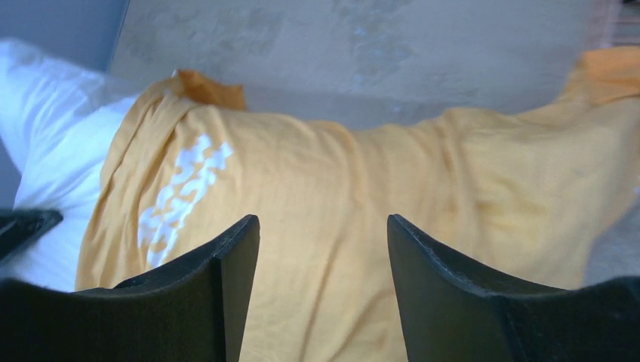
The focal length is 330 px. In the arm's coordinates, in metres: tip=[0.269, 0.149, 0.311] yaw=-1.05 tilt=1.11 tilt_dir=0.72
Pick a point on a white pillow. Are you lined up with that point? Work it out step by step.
White pillow: pixel (65, 103)
Where the gripper would land if it went straight down: (373, 226)
Gap right in the picture ~ -0.303 m
Gap up in the picture ~ 0.127 m
Picture right, in the arm's axes = (cos(yaw), sin(yaw)) = (cos(-1.05), sin(-1.05)) = (0.498, -0.867)
Picture up, in the arm's axes = (-sin(yaw), cos(yaw)) = (0.867, 0.498)
Move = gap right * picture right + gap up * picture up = -0.303 * (0.498, -0.867) + 0.127 * (0.867, 0.498) = (-0.041, 0.326) m
Goal = tip + move = (0.269, 0.149) + (-0.041, 0.326) = (0.228, 0.475) m
Length of the move = sqrt((-0.041)**2 + 0.326**2) = 0.329 m
Lined up (within 0.02 m)? 0.329 >= 0.02, so no
